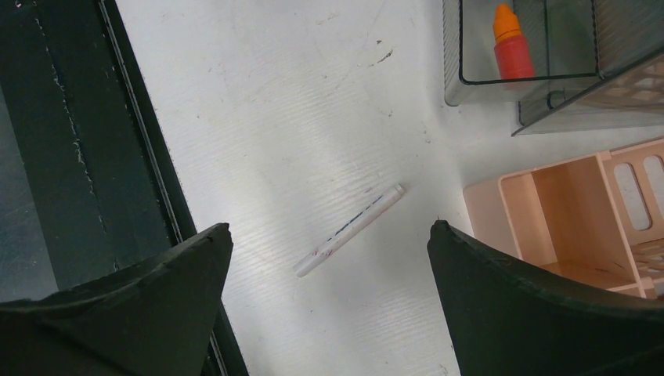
<question>Nudging the yellow cap @ (506, 21) sideways with fingers on its left side in the camera's view: away from the gripper or toward the gripper? Return JSON.</question>
<answer>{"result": "away from the gripper"}</answer>
<question>Is it false that the yellow cap @ (506, 21) sits left of the photo's centre? Return JSON.</question>
<answer>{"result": "yes"}</answer>
